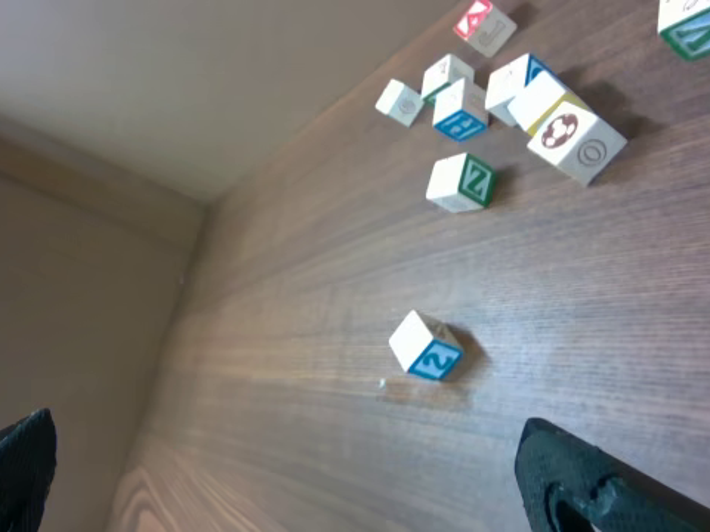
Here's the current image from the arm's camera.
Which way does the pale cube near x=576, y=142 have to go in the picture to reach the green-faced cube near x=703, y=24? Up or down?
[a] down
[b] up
[b] up
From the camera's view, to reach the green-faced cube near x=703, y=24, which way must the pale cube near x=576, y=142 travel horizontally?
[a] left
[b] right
[b] right
